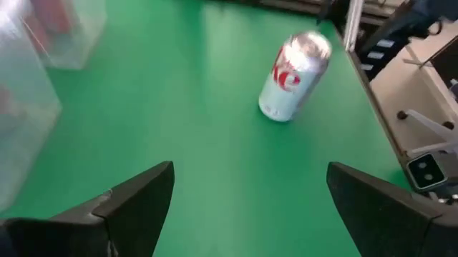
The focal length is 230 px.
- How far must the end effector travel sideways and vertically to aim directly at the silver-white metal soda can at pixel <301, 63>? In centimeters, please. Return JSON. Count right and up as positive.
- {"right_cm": 7.8, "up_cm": 3.6}
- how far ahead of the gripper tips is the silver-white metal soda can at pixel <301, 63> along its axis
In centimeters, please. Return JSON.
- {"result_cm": 20.6}
